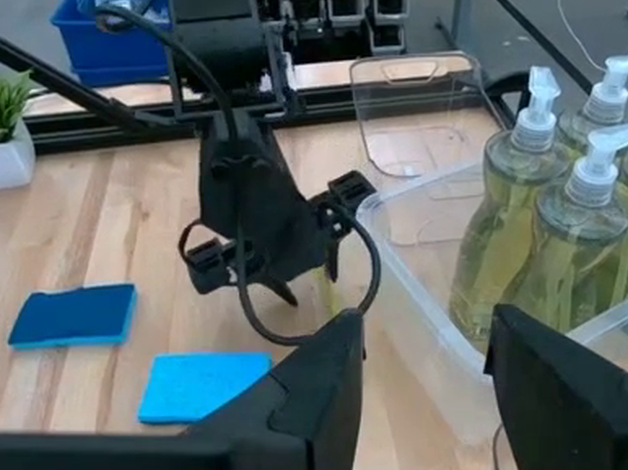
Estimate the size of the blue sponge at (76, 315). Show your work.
Physical size ≈ 11.0 cm
Opposite edges: (17, 319), (131, 313)
Apparent size = sqrt((131 - 17)^2 + (319 - 313)^2) = 114 px
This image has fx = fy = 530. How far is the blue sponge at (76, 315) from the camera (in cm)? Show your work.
Depth = focal length * physical size / apparent size = 530 * 11.0 / 114 = 51.1 cm
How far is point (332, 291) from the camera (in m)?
0.543
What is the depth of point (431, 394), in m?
0.457
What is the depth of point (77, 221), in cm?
61.8
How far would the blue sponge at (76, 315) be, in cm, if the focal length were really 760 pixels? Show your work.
Depth = focal length * physical size / apparent size = 760 * 11.0 / 114 = 73.3 cm
